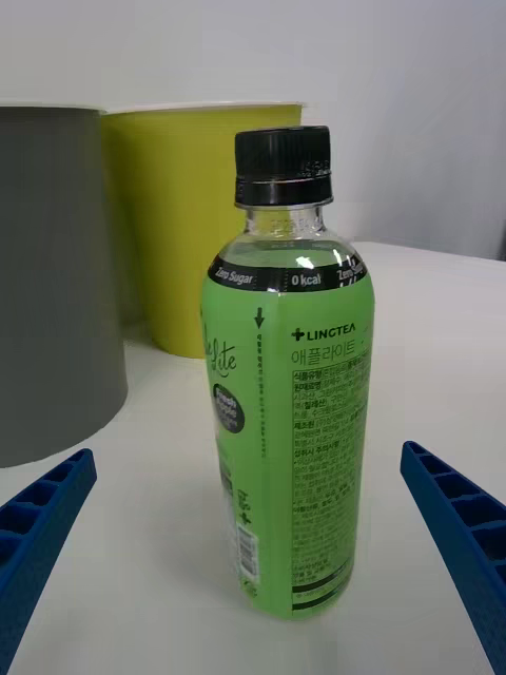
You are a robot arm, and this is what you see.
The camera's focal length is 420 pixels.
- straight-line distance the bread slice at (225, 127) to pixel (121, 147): bread slice not visible
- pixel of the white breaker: not in the image
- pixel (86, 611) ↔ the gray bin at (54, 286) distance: 7 inches
